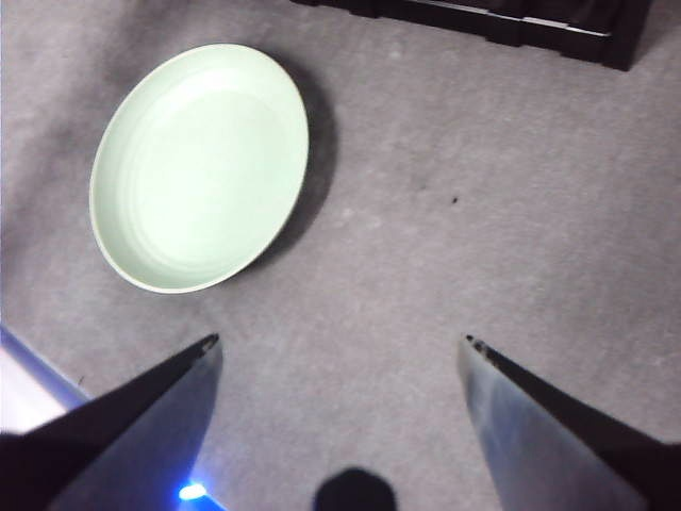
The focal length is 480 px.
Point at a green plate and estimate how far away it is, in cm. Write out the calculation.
Location: (197, 164)
Endpoints: (137, 285), (262, 52)
Size in pixels = sqrt((262 - 137)^2 + (285 - 52)^2) = 264 px
Actual size ≈ 19.8 cm
Distance from the camera = focal length * actual size / size in pixels = 480 * 19.8 / 264 = 36.0 cm
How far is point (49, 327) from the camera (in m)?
0.421
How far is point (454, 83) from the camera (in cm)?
33.0
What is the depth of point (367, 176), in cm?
34.0
